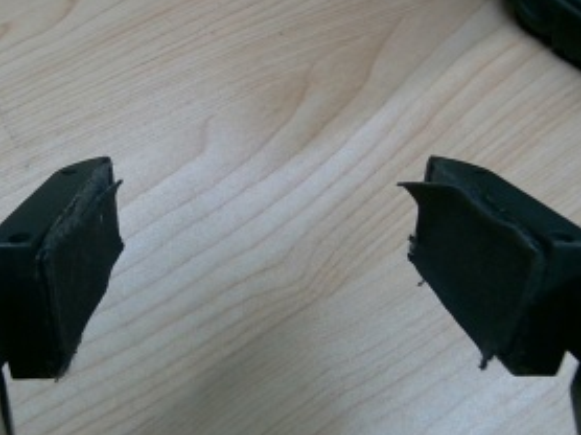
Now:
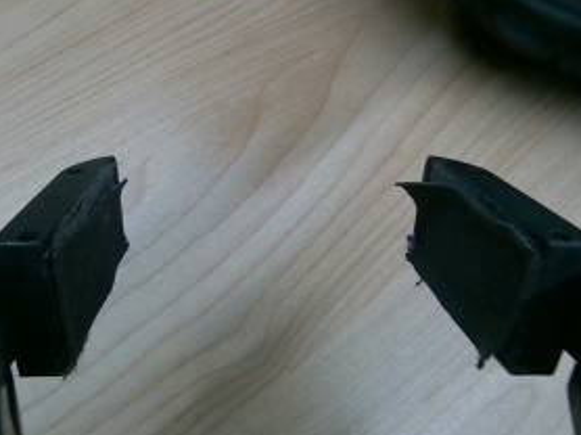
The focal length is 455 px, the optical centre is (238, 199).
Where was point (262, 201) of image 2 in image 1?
[307, 159]
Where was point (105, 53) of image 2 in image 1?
[174, 28]
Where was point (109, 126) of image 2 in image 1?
[177, 89]
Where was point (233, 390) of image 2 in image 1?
[277, 309]
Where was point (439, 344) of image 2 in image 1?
hidden
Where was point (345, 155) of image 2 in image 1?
[383, 125]
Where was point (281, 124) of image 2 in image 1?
[326, 96]
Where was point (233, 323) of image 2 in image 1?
[279, 255]
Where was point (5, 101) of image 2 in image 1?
[88, 63]
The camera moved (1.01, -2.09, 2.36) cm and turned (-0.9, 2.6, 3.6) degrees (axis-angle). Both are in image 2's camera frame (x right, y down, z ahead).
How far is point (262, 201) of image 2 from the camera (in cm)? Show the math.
In image 1: (307, 159)
Lens distortion: small
Without the rotation = (307, 159) rotated by (0.9, -2.6, -3.6) degrees = (283, 148)
Shift in y = 148 - 201 = -53 px
Pixels from centre = 148 - 199 = -51 px
Depth = (focal length * move down - pixels from centre * move ahead) / shift = (455 * (-2.09) - (-51) * 2.36) / (-53) = (-950.95 - (-120.36)) / (-53) = -830.59 / (-53) = 15.7 cm
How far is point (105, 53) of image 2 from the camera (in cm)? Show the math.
In image 1: (174, 28)
Lens distortion: small
Without the rotation = (174, 28) rotated by (0.9, -2.6, -3.6) degrees = (141, 23)
Shift in x = 141 - 105 = 36 px
Pixels from centre = 141 - 238 = -97 px
Depth = (focal length * move right - pixels from centre * move ahead) / shift = (455 * 1.01 - (-97) * 2.36) / 36 = (459.55 - (-228.92)) / 36 = 688.47 / 36 = 19.1 cm
